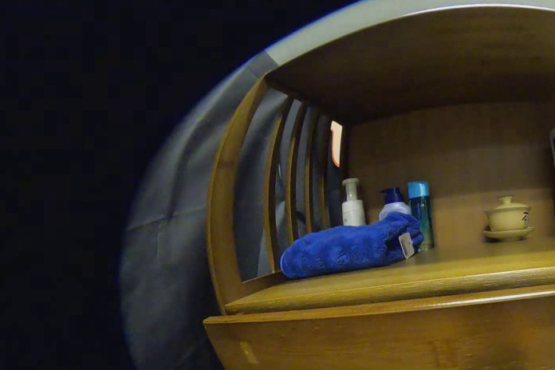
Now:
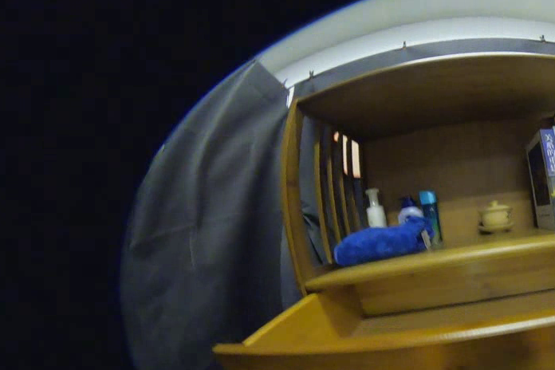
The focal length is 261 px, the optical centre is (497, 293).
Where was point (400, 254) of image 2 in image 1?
[363, 266]
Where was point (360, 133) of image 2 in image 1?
[344, 113]
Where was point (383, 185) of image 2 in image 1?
[367, 175]
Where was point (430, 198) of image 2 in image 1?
[421, 191]
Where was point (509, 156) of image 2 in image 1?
[527, 145]
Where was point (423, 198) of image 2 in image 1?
[413, 190]
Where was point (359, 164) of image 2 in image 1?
[340, 150]
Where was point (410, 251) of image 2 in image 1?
[376, 262]
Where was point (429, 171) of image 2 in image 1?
[427, 160]
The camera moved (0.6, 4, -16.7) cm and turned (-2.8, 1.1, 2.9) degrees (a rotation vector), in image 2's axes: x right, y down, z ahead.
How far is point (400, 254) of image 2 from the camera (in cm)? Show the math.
Same point in image 1: (363, 266)
Lens distortion: too large to triangulate
Estimated depth ~ 43.4 cm
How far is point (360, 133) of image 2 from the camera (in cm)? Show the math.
Same point in image 1: (344, 113)
Lens distortion: too large to triangulate
Estimated depth ~ 47.8 cm
